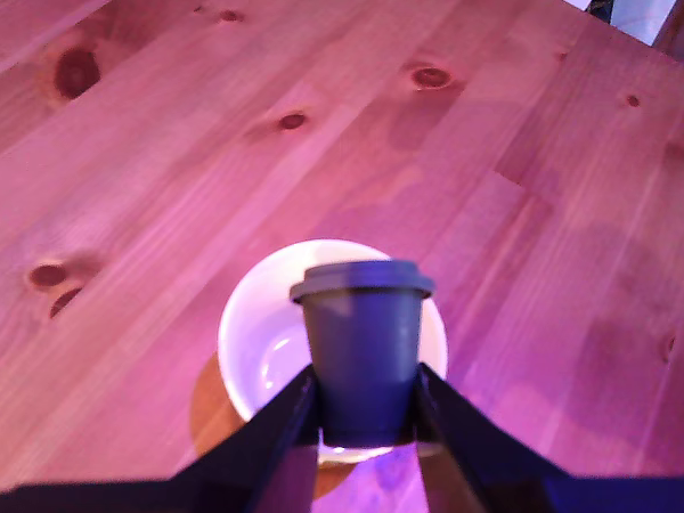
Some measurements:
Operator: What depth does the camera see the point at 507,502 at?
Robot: 6.2 cm
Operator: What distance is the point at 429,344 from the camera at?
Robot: 19.0 cm
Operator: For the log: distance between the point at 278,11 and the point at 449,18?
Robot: 12.9 cm
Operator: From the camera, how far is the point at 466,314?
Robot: 28.2 cm
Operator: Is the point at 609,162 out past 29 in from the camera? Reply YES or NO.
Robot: NO
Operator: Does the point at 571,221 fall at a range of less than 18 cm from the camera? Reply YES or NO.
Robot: NO
